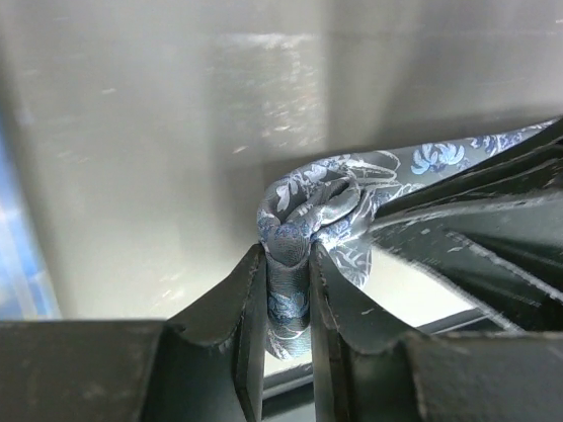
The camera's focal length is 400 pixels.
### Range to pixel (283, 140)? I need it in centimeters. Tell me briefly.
Around 16.3 centimetres.

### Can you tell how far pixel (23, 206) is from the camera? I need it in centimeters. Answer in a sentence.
It's 13.1 centimetres away.

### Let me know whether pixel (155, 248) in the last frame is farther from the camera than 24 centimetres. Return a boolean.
False

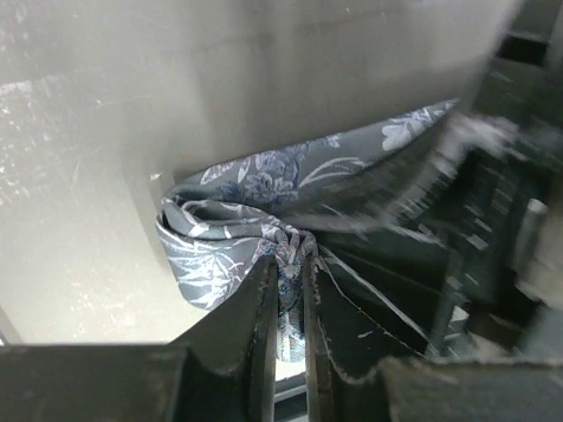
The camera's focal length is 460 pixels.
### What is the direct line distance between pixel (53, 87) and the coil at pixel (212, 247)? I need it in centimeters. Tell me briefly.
7.0 centimetres

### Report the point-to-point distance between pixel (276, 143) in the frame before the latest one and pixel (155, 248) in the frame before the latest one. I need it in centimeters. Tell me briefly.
Approximately 6.7 centimetres.

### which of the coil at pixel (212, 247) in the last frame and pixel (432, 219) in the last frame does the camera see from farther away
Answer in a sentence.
The coil at pixel (212, 247) in the last frame, it's more distant.

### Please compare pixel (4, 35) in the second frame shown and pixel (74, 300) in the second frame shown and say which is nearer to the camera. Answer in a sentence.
Pixel (4, 35) in the second frame shown is in front.

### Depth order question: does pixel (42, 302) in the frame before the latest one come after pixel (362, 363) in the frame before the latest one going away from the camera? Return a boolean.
True

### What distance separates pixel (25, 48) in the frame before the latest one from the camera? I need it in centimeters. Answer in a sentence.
I'd estimate 11.7 centimetres.

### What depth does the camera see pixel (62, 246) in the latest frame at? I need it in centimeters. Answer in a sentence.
It's roughly 17.5 centimetres from the lens.

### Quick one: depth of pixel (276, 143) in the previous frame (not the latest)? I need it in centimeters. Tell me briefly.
Estimated at 16.2 centimetres.

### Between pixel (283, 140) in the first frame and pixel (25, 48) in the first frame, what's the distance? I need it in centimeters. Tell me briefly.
About 9.2 centimetres.

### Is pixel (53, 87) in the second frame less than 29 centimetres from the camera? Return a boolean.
True

